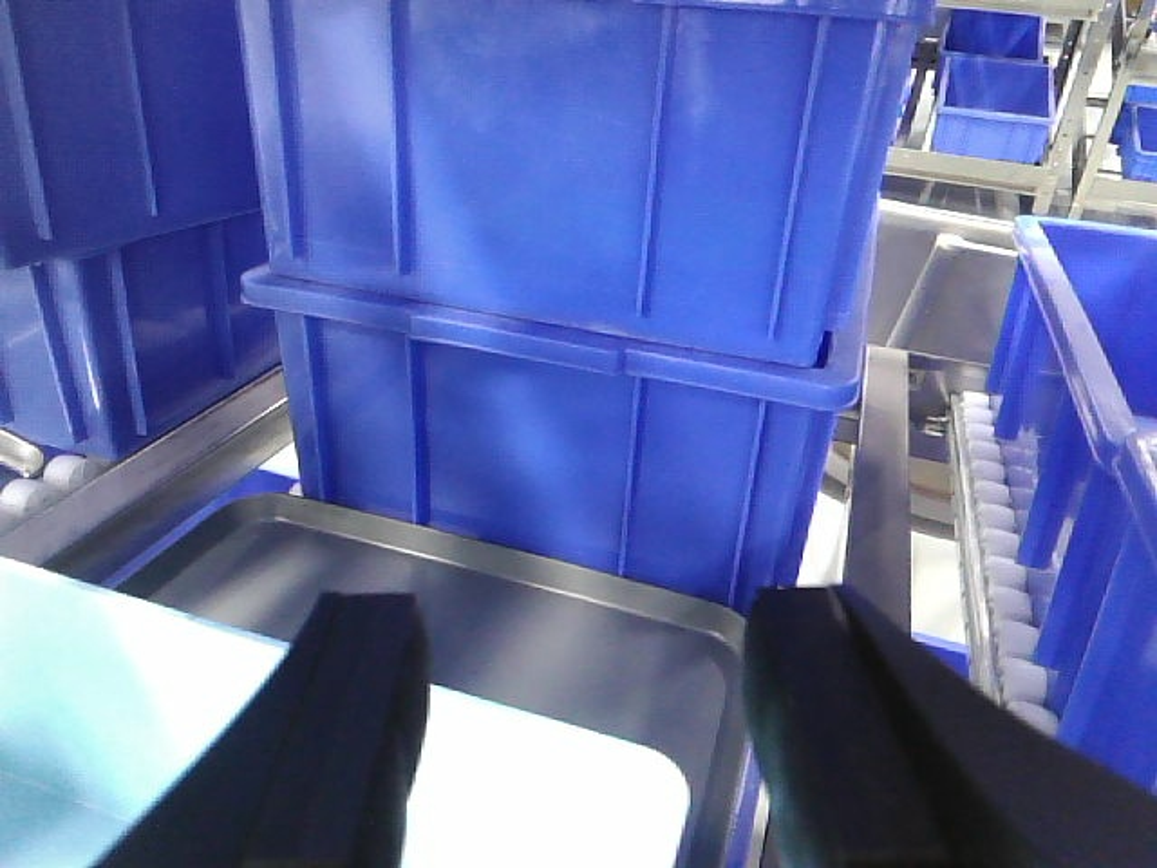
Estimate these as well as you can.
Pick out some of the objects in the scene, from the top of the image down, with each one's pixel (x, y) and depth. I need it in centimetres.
blue plastic bin: [122, 122]; 49.6 cm
blue plastic bin: [696, 174]; 40.6 cm
blue plastic bin: [103, 355]; 57.4 cm
blue plastic bin: [1074, 362]; 47.8 cm
blue plastic bin: [693, 472]; 47.6 cm
dark gray tray: [658, 669]; 46.6 cm

